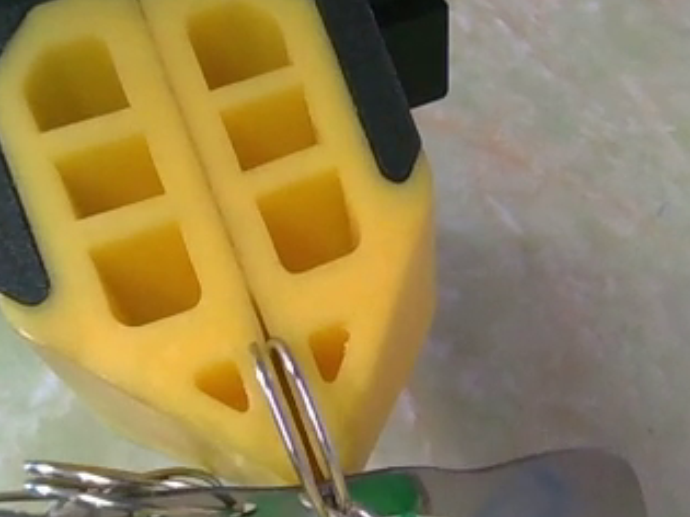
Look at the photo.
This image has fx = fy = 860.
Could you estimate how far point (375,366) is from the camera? 9.9 centimetres
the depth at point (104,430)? 34.9 centimetres
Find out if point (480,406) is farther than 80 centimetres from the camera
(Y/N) N
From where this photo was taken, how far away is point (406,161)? 10.3 centimetres
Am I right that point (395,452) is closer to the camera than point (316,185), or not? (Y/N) N
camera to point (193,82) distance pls 10.4 centimetres
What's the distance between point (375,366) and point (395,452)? 25.9 centimetres
